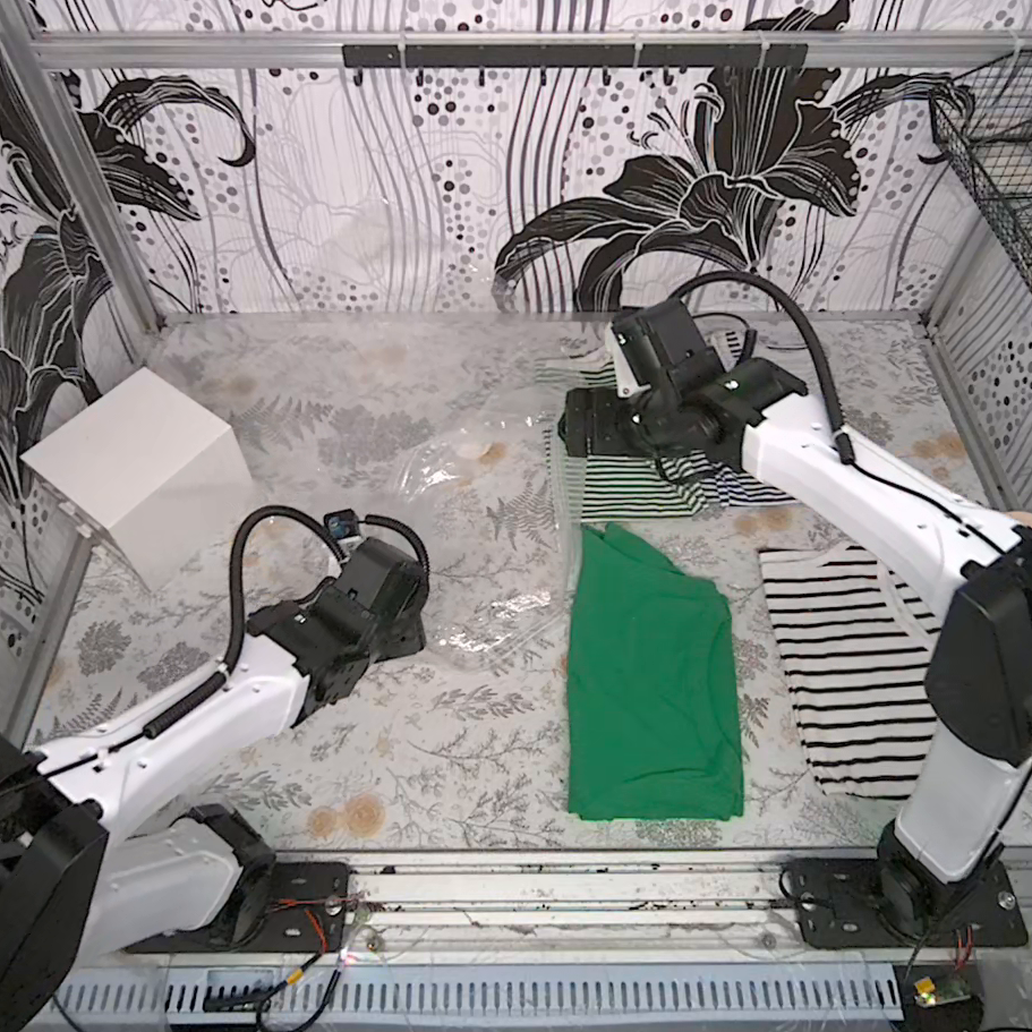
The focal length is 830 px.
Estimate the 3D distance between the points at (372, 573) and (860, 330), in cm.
87.0
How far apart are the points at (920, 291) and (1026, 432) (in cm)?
26.9
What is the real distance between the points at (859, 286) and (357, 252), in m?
0.74
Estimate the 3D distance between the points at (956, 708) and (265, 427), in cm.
86.2
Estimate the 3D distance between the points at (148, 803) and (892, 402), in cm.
101.1
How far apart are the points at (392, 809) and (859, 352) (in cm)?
86.8
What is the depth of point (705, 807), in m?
0.79
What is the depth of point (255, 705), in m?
0.55
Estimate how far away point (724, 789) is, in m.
0.79
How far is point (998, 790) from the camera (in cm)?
54.7
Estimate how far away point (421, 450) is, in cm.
97.6
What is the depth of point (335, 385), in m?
1.16
